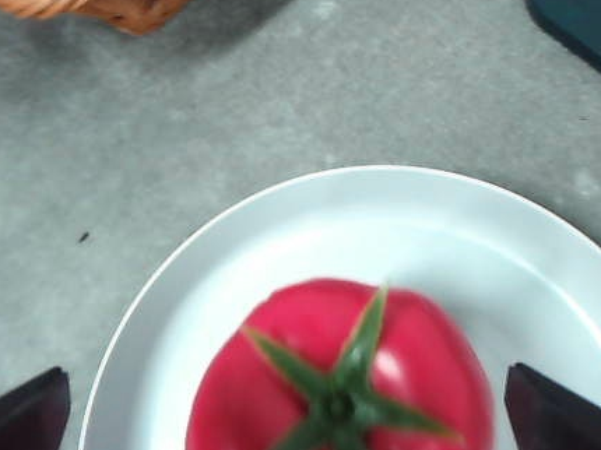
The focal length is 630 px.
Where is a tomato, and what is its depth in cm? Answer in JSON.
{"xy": [340, 428], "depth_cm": 14.2}
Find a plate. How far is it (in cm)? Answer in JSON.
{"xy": [533, 291], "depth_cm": 20.0}
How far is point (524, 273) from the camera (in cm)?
20.2
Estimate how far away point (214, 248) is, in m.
0.23
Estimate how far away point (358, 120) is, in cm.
24.1
